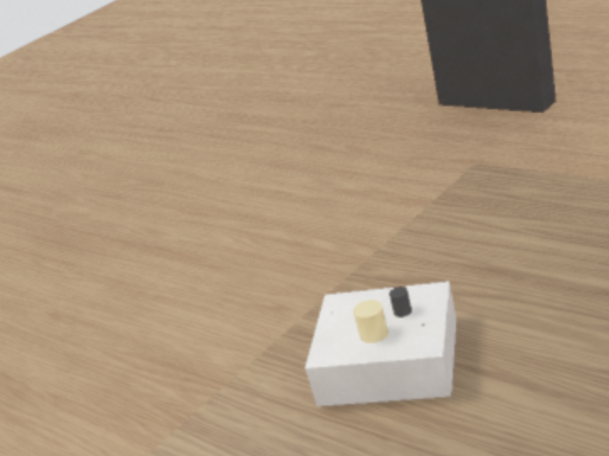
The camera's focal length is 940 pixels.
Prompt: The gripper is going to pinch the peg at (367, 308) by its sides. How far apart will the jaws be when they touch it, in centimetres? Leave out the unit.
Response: 3.5

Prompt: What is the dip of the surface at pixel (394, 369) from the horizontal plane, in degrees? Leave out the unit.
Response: 88

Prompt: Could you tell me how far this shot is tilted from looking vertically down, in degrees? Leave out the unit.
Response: 63

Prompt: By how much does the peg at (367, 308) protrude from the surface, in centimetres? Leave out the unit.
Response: 3.7

